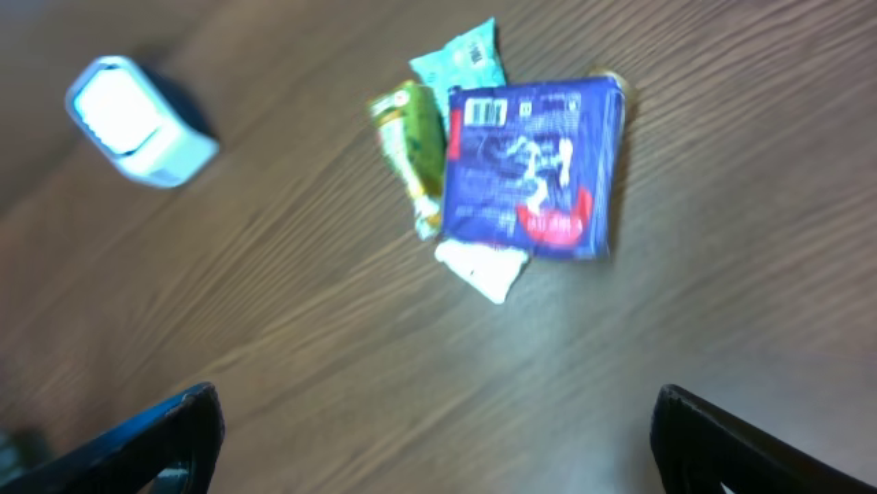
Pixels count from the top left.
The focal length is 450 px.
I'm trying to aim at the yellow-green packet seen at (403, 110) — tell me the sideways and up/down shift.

That's 3.0 centimetres left and 1.5 centimetres up.

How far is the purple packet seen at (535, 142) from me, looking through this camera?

The depth is 31.8 centimetres.

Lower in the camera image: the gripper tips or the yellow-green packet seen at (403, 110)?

In the camera image, the gripper tips appear lower than the yellow-green packet seen at (403, 110).

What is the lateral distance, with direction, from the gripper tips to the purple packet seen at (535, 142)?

Best guess: 7.0 centimetres right.

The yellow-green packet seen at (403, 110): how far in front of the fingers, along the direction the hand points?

It's 34.3 centimetres.

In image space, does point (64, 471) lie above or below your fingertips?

Point (64, 471) appears below the fingertips in the 2D image.

